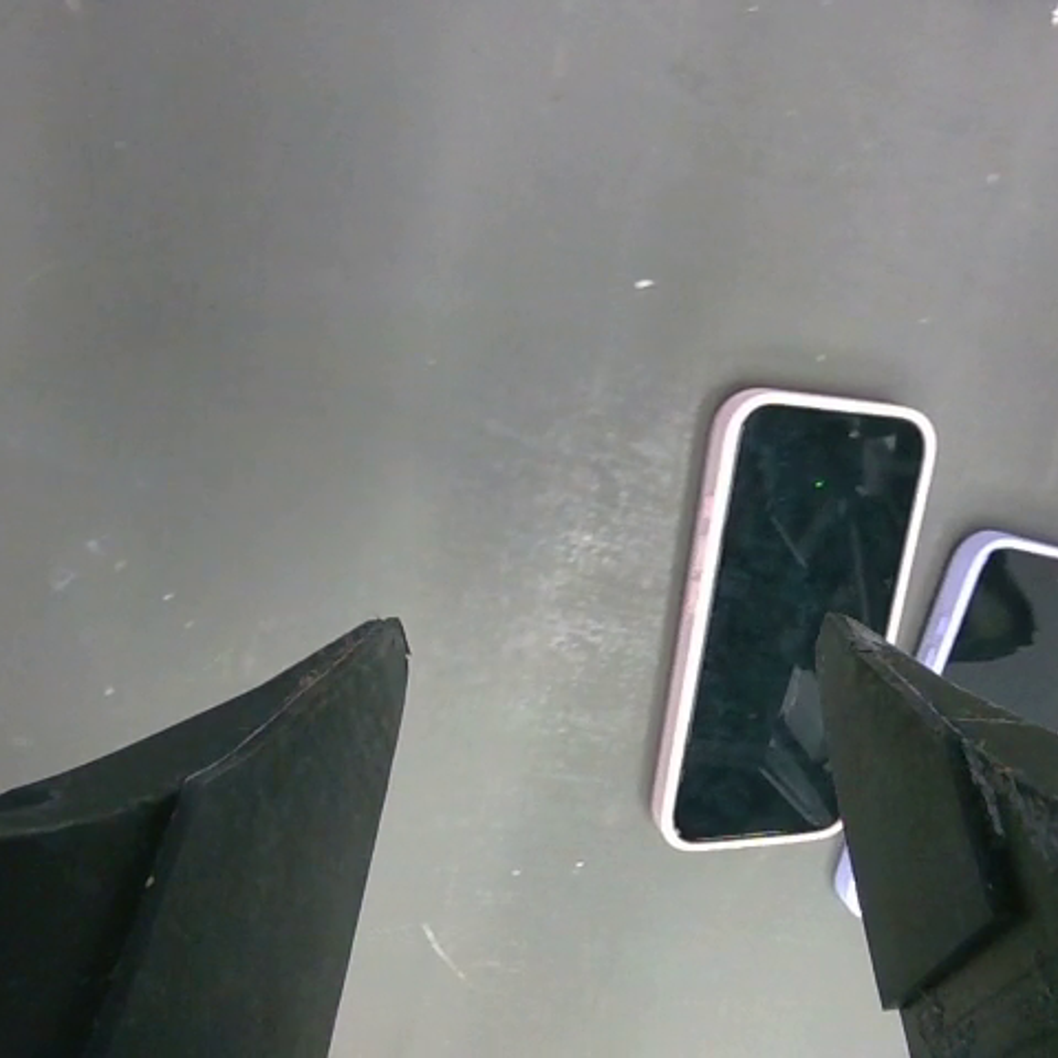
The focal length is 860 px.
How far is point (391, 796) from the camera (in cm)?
25.3
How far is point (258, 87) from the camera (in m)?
0.197
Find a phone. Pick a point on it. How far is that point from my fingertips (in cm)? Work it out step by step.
Where the fingertips would meet: at (607, 641), depth ≈ 14.9 cm
Phone: at (814, 479), depth ≈ 26.2 cm
Forward = object depth − fingertip depth = 26.2 − 14.9 = 11.3 cm
Right of the fingertips ≈ 6.4 cm
Down from the fingertips ≈ -3.5 cm
Total distance = √(forward² + right² + down²) = √(11.3² + 6.4² + (-3.5)²) = 13.4 cm
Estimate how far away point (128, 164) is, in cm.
19.2
